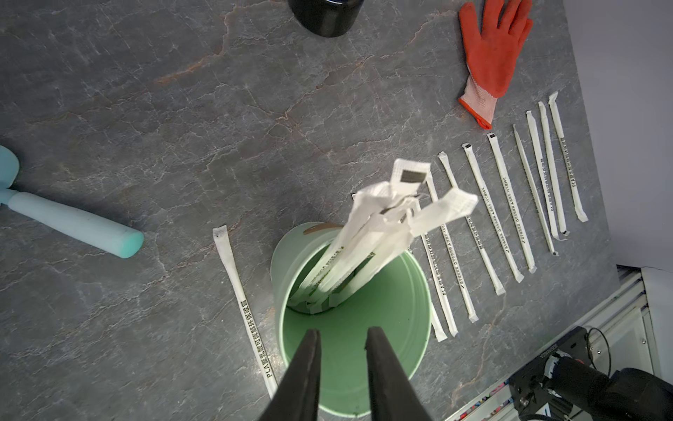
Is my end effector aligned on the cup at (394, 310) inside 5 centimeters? No
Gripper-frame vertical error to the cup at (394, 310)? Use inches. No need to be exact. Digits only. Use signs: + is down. 3
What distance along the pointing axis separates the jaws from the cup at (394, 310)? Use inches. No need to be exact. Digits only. 3
